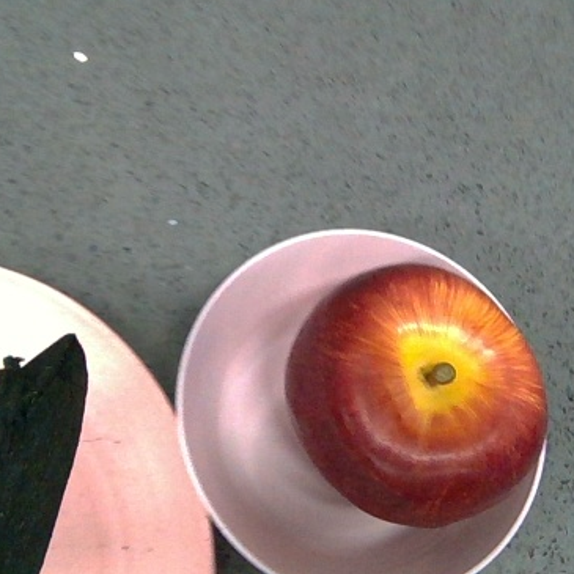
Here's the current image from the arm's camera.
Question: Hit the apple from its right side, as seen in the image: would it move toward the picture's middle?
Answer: Yes.

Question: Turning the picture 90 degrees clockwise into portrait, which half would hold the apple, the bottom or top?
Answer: Bottom.

